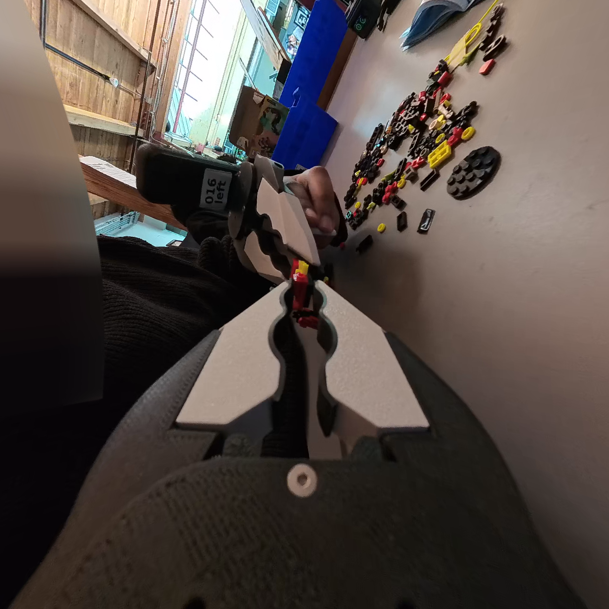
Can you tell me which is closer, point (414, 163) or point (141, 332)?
point (414, 163)

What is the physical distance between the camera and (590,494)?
0.08 metres

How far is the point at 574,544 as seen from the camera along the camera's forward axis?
0.08m

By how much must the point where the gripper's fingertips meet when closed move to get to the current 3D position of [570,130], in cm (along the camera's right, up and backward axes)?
(12.5, 6.7, 3.3)

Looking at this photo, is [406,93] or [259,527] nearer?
[259,527]

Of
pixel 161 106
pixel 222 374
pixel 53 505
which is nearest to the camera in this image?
pixel 222 374

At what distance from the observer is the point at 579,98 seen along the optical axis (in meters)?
0.12

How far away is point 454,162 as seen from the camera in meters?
0.18

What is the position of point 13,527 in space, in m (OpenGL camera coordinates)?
(-0.189, -0.144, -0.165)

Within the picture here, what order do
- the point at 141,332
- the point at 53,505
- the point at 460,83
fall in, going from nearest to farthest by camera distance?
the point at 53,505, the point at 460,83, the point at 141,332

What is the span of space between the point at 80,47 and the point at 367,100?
5.08 metres

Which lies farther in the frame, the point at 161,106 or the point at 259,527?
the point at 161,106

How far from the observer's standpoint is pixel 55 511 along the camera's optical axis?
0.18 metres

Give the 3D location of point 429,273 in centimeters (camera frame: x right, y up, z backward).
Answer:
(8.3, 2.1, -17.0)

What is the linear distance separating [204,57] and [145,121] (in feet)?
5.39

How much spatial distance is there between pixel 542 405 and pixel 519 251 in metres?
0.07

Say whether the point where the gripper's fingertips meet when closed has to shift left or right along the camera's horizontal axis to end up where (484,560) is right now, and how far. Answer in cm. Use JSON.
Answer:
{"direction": "right", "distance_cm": 2.9}

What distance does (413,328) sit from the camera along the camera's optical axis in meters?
0.17

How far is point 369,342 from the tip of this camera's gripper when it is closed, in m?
0.07

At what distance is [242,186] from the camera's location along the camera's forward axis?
238 millimetres

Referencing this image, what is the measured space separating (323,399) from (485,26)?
0.31 meters

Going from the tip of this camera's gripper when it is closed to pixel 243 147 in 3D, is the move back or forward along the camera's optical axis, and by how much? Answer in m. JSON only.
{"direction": "forward", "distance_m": 0.546}

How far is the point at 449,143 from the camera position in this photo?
19.0 centimetres

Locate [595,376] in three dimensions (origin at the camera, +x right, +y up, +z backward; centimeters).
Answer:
(9.9, -2.4, -8.7)

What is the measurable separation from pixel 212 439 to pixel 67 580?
2.8 centimetres

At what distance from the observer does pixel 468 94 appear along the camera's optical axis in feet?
0.64

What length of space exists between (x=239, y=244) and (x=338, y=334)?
0.19 metres
